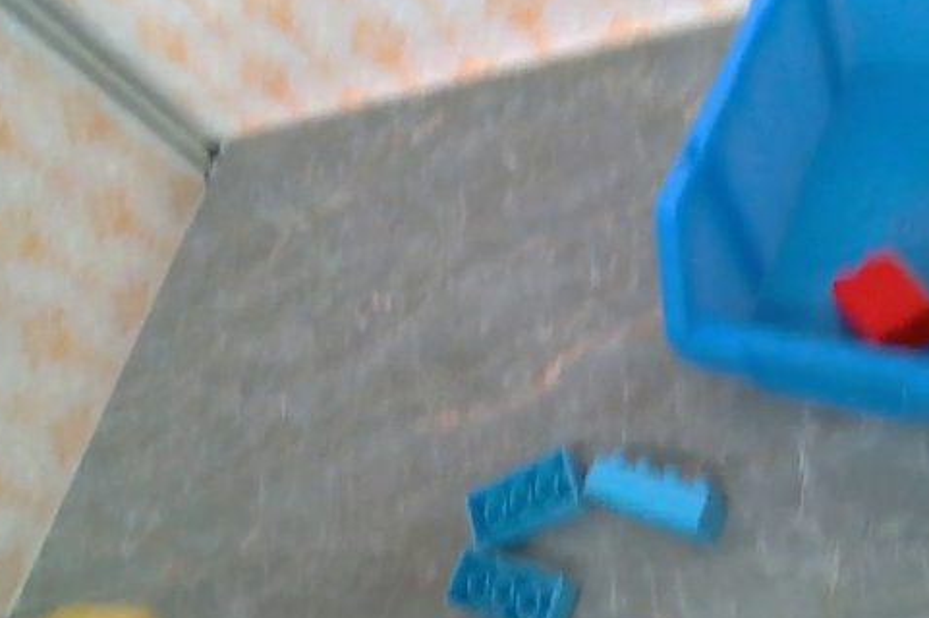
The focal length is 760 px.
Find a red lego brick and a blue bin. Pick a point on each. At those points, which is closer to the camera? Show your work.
Red lego brick: pixel (887, 306), depth ≈ 34.3 cm
Blue bin: pixel (864, 55), depth ≈ 43.6 cm
Depths: 34.3 < 43.6
Closer: red lego brick
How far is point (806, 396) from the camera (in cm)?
38.0
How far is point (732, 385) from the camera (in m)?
0.401
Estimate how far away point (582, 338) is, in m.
0.459
